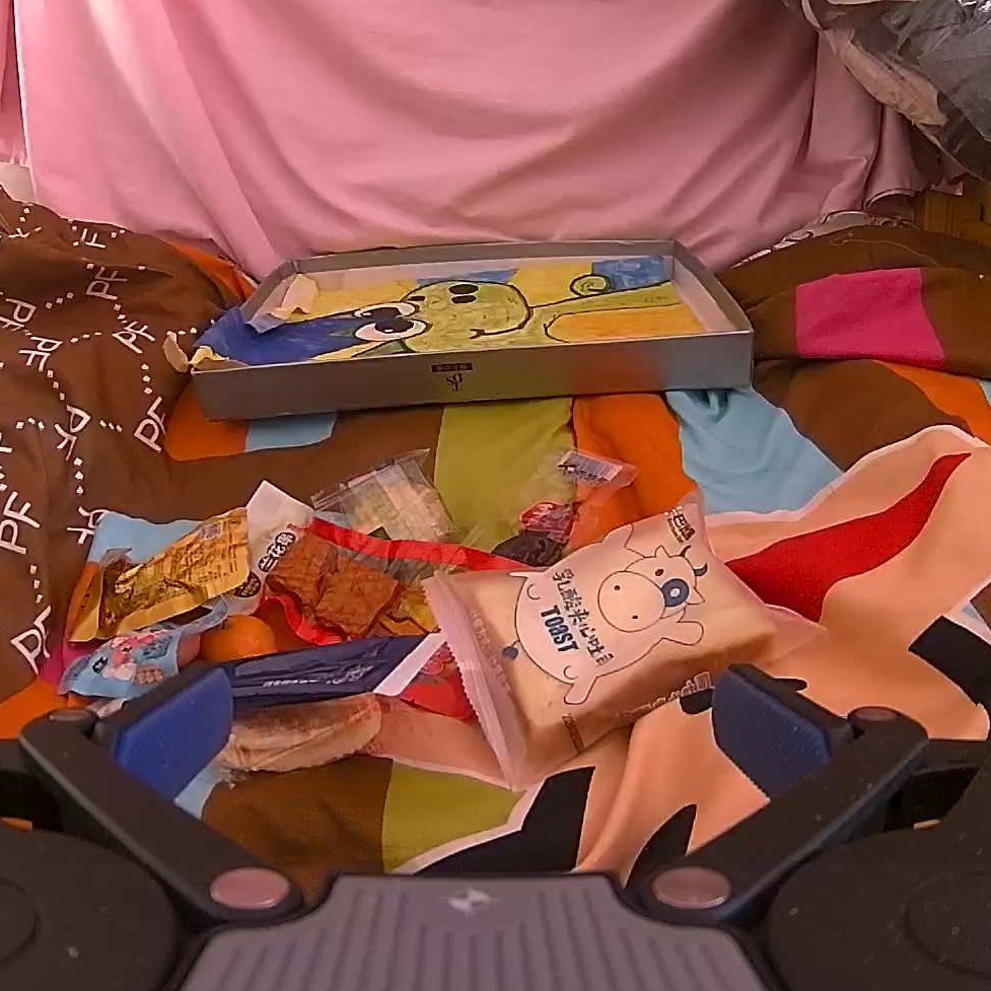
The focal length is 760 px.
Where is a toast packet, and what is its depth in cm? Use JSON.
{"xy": [563, 651], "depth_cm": 27.8}
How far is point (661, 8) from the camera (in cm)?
56.5
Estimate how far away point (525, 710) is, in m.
0.261
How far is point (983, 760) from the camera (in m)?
0.073
